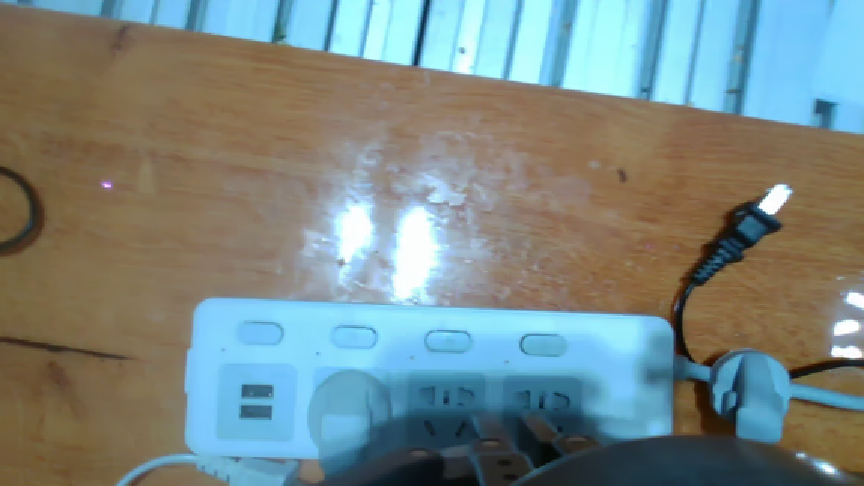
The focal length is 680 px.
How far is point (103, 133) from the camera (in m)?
0.346
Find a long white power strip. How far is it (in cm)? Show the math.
Pixel: (578, 366)
Edge pixels: (187, 375), (671, 394)
Size in pixels = sqrt((671 - 187)**2 + (394 - 375)**2) = 484 px
Actual size ~ 22.5 cm
Distance = focal length * actual size / size in pixels = 680 * 22.5 / 484 = 31.6 cm
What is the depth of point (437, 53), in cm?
36.3
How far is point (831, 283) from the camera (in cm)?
35.9
